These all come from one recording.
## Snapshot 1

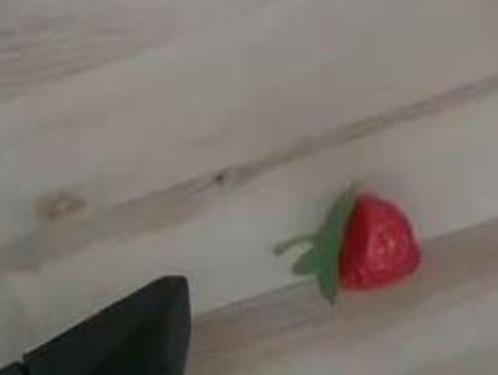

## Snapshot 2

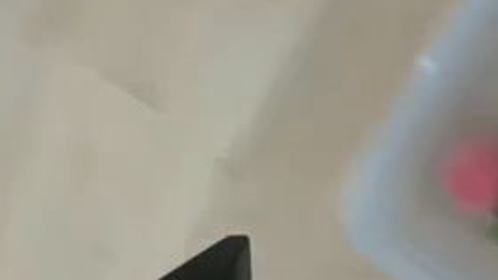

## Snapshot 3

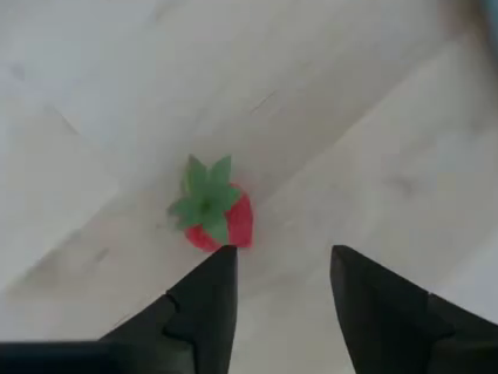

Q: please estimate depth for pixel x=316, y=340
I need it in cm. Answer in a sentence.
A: From the look of it, pixel x=316, y=340 is 19 centimetres from the camera.
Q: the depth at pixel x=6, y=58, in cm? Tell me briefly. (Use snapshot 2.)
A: The distance from the camera to pixel x=6, y=58 is 31 centimetres.
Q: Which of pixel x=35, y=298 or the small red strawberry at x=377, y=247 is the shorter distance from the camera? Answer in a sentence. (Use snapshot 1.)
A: Looking at pixel x=35, y=298 and the small red strawberry at x=377, y=247, what sits nearer the lens is the small red strawberry at x=377, y=247.
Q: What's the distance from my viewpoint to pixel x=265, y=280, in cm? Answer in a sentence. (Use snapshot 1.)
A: From where the picture was taken, pixel x=265, y=280 is about 24 centimetres away.
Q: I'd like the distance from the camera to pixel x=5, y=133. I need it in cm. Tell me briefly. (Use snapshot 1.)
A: The depth at pixel x=5, y=133 is 24 centimetres.
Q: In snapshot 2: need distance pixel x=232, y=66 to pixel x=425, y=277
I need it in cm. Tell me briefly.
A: The Euclidean distance from pixel x=232, y=66 to pixel x=425, y=277 measures 13 centimetres.
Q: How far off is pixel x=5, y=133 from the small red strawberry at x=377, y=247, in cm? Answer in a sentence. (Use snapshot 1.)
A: The actual distance between the small red strawberry at x=377, y=247 and pixel x=5, y=133 is close to 13 centimetres.
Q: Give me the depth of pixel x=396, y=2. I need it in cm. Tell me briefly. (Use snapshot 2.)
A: The depth of pixel x=396, y=2 is 24 centimetres.
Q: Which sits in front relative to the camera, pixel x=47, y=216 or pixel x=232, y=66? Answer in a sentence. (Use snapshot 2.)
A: Of pixel x=47, y=216 and pixel x=232, y=66, the one in front from the camera's view is pixel x=232, y=66.
